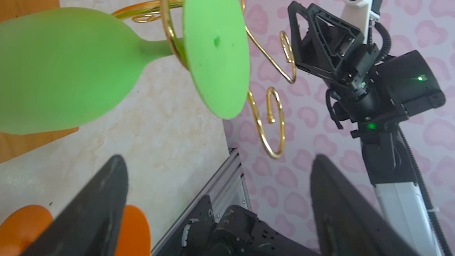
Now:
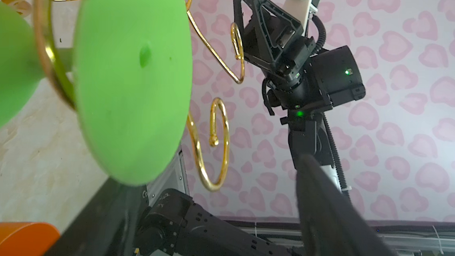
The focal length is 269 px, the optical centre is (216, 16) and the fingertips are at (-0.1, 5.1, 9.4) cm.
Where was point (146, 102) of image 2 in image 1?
[219, 70]
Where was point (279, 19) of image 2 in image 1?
[336, 27]
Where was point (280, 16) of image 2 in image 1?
[338, 25]
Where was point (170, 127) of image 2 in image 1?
[235, 90]
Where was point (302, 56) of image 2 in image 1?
[365, 63]
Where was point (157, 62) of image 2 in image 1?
[224, 46]
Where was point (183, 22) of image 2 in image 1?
[240, 21]
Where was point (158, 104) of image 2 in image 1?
[227, 74]
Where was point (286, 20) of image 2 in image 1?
[344, 28]
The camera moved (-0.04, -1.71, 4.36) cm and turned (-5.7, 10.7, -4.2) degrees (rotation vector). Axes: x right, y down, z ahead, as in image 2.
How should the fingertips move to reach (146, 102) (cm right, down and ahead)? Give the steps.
Same point in image 1: (219, 70)
Lens distortion: small
Without the rotation = (219, 70) rotated by (5.7, -10.7, 4.2) degrees = (166, 41)
Shift in y = 41 - 102 = -61 px
Pixels from centre = 41 - 16 = 25 px
Depth = (focal length · move down - pixels from centre · move ahead) / shift = (269 · (-1.71) - 25 · 4.36) / (-61) = (-459.99 - 109) / (-61) = -568.99 / (-61) = 9.3 cm
Right of the camera ≈ -2.4 cm
Down from the camera ≈ 2.8 cm
Offset = (right, down, depth) - fingertips = (-2.4, 2.8, 9.3) - (-0.1, 5.1, 9.4) = (-2.3, -2.3, -0.1) cm
Between the fingers? no
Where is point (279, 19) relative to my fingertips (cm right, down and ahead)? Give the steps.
Same point in image 1: (336, 27)
Lens distortion: small
Without the rotation = (336, 27) rotated by (5.7, -10.7, 4.2) degrees = (280, 7)
Shift in y = 7 - 19 = -12 px
Pixels from centre = 7 - 16 = -9 px
Depth = (focal length · move down - pixels from centre · move ahead) / shift = (269 · (-1.71) - (-9) · 4.36) / (-12) = (-459.99 - (-39.24)) / (-12) = -420.75 / (-12) = 35.1 cm
Right of the camera = (x - centre x) · depth / focal length = (279 - 216) · 35.1 / 269 = 8.2 cm
Down from the camera = (y - centre y) · depth / focal length = (19 - 16) · 35.1 / 269 = 0.4 cm
Offset = (right, down, depth) - fingertips = (8.2, 0.4, 35.1) - (-0.1, 5.1, 9.4) = (8.3, -4.7, 25.7) cm
Between the fingers? no
